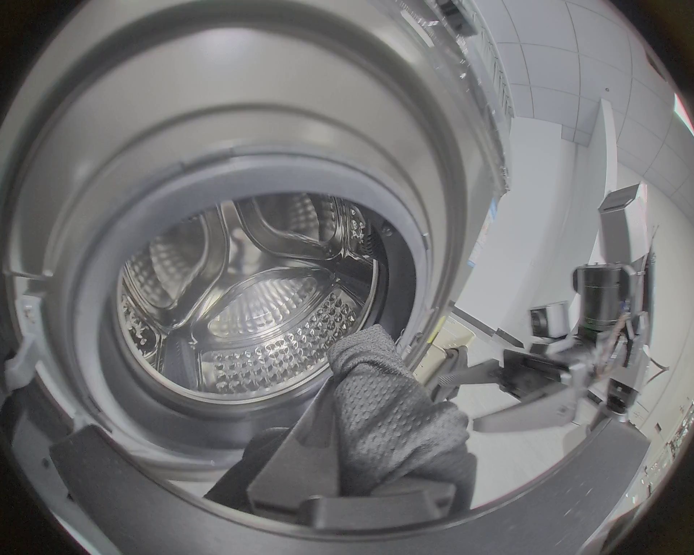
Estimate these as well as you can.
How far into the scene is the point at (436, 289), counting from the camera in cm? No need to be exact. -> 25
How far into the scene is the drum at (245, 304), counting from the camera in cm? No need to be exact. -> 40
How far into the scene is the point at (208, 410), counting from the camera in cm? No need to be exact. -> 17
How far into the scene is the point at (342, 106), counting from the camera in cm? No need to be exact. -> 8
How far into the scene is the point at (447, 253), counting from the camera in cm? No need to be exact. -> 22
